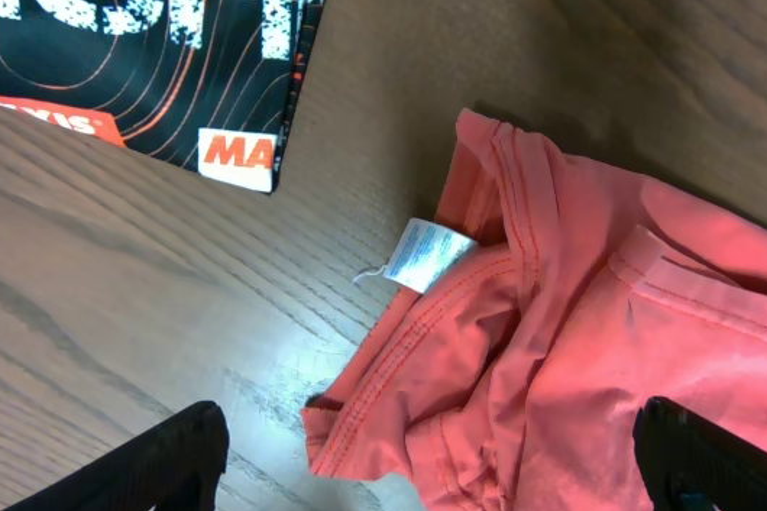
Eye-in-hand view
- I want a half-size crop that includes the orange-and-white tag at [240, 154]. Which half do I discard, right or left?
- Right.
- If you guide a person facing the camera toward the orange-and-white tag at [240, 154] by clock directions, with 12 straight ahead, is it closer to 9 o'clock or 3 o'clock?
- 3 o'clock.
